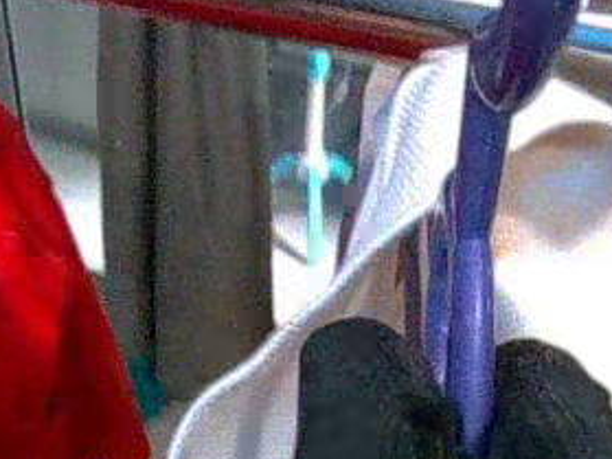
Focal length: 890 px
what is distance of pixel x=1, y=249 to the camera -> approximately 37.9 cm
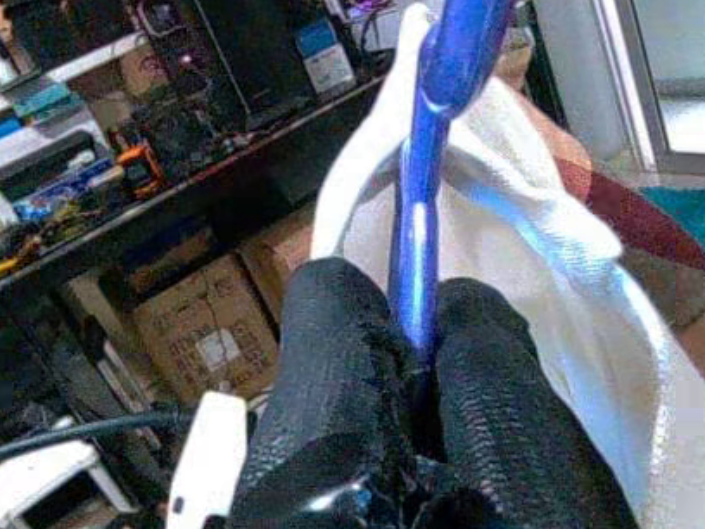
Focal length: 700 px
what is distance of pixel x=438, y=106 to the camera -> approximately 8.2 cm
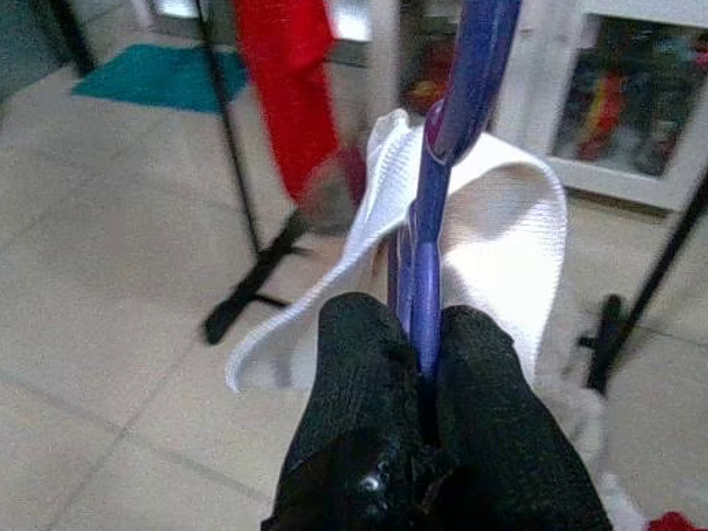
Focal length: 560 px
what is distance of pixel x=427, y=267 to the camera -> approximately 8.9 cm
